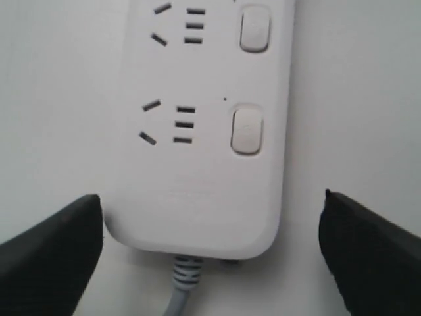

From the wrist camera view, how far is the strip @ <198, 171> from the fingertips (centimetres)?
2.3cm.

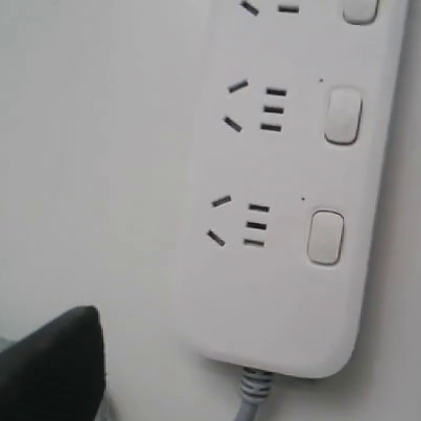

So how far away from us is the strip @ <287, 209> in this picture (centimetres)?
Looks like 17.9cm.

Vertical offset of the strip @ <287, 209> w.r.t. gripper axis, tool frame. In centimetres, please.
1.5cm up in the tool frame.

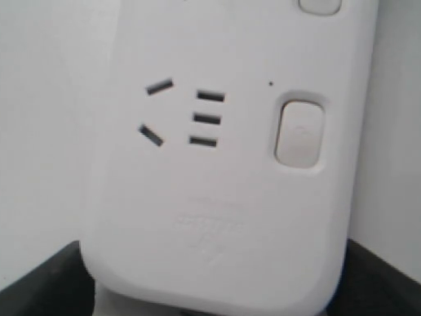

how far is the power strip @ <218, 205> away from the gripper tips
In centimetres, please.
Around 3.0cm, I'd say.

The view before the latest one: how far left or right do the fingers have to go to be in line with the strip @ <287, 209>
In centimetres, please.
Something like 0.3cm right.

